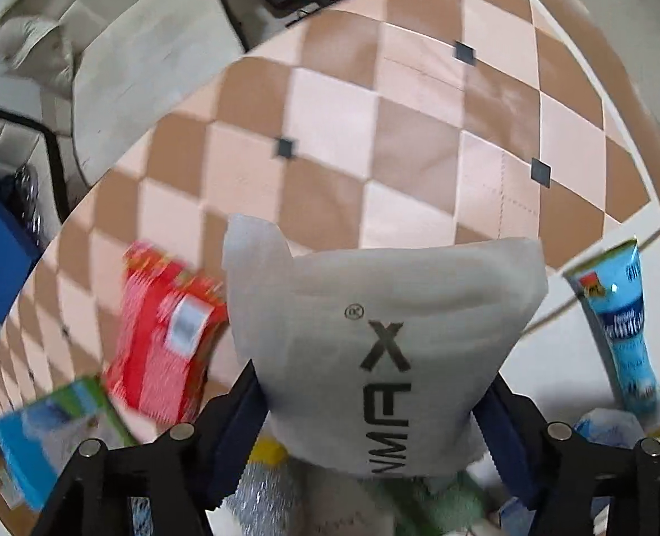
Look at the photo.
Operator: Distance from camera: which is greater, the surface at (x=96, y=203) or the surface at (x=181, y=43)?
Robot: surface at (x=181, y=43)
Operator: Verify: the surface at (x=90, y=365) has smaller depth from the camera than the surface at (x=330, y=100).
Robot: No.
Operator: How far off is the surface at (x=650, y=393) from whoever took this picture in m?
Robot: 0.131
Operator: depth check: the surface at (x=434, y=295) vs the surface at (x=615, y=105), which is farther
Robot: surface at (x=615, y=105)
